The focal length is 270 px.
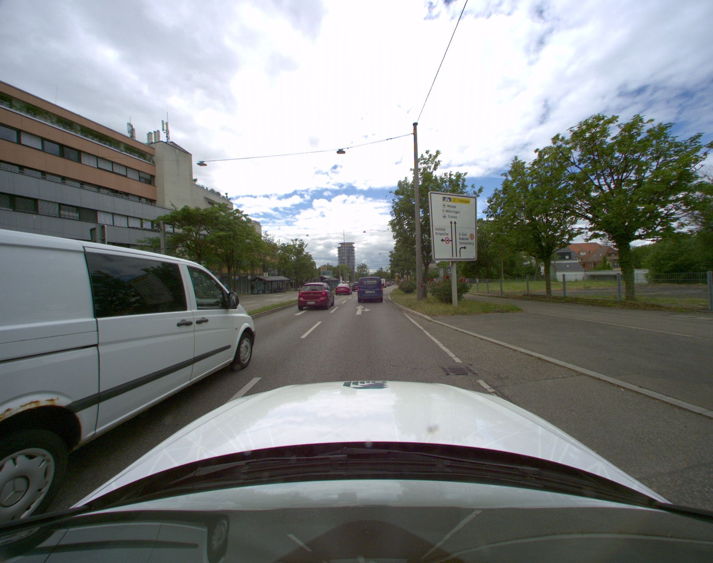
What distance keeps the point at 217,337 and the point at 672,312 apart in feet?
40.0

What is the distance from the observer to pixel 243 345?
15.5 ft

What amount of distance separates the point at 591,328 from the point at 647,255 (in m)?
40.6

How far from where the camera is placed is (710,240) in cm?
2340

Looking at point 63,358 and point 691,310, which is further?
point 691,310

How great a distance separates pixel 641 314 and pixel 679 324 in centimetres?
186

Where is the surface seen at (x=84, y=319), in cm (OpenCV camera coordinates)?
(-203, 28, 195)

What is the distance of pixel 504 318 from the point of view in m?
8.84

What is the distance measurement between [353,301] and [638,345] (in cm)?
1716

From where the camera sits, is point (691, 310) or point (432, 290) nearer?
point (691, 310)

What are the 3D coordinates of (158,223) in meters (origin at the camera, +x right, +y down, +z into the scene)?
(-19.08, -5.28, 25.07)

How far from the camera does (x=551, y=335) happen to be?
626 cm

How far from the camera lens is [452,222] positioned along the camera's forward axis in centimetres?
1210

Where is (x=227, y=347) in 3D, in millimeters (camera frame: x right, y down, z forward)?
(-2081, 1035, 4130)

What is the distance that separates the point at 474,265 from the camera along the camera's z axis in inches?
2668

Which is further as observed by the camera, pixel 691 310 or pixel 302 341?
pixel 691 310

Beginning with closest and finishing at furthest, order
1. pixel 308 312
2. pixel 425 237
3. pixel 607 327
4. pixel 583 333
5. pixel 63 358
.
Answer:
pixel 63 358
pixel 583 333
pixel 607 327
pixel 308 312
pixel 425 237

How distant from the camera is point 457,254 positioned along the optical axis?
12.2m

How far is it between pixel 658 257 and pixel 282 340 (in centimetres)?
4497

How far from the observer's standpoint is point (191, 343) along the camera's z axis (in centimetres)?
323

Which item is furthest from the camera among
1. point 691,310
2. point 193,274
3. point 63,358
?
point 691,310

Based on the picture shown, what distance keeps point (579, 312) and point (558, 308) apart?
1432 mm

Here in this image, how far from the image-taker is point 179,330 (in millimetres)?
2999
